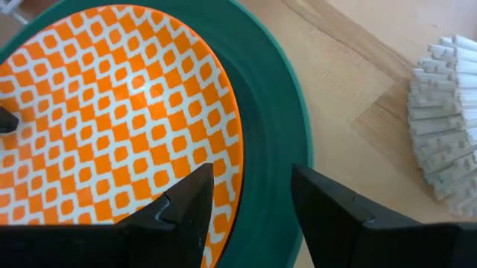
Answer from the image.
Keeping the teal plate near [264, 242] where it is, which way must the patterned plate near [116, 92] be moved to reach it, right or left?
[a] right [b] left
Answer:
[a] right
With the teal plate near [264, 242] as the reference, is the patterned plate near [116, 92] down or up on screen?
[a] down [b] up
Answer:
[b] up
